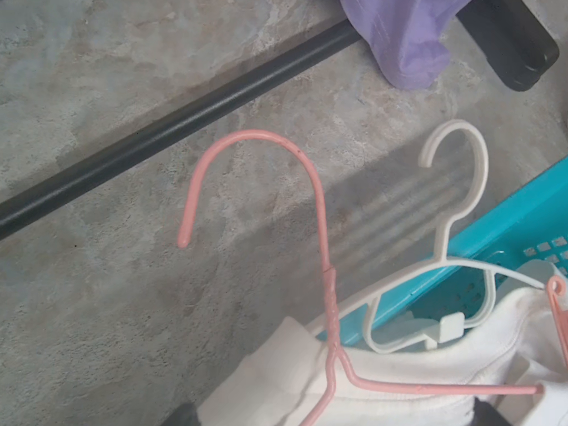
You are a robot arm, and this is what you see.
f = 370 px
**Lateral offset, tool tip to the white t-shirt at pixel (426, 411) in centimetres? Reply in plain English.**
It's 4.3 cm to the right.

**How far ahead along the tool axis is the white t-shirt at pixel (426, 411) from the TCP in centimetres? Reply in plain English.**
Approximately 5.6 cm.

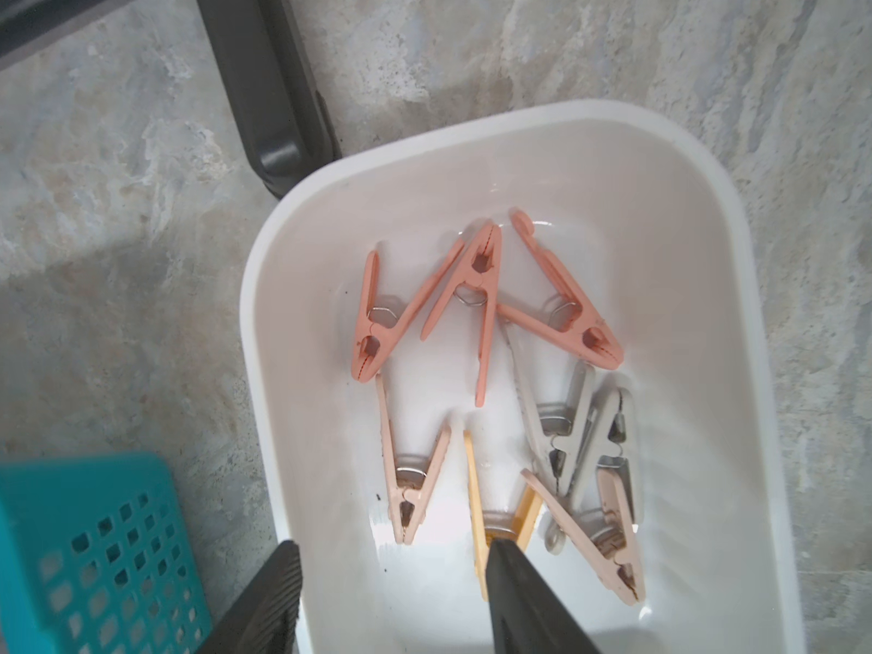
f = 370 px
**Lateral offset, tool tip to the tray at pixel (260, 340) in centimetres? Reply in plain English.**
It's 5.0 cm to the left.

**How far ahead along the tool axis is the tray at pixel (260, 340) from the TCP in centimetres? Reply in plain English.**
Approximately 5.7 cm.

